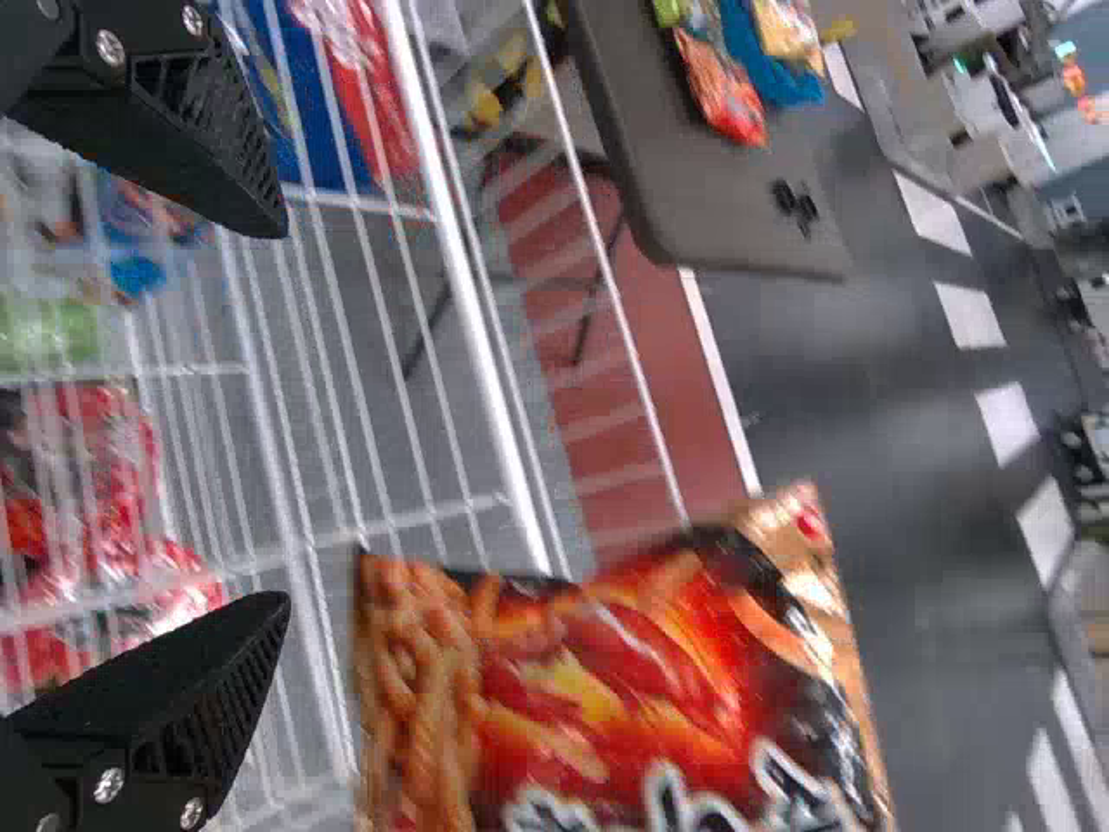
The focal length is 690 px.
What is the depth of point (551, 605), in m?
0.261
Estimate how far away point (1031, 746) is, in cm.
367.5
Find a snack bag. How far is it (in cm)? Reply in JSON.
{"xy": [609, 694], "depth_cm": 23.1}
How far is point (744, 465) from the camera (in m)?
2.501
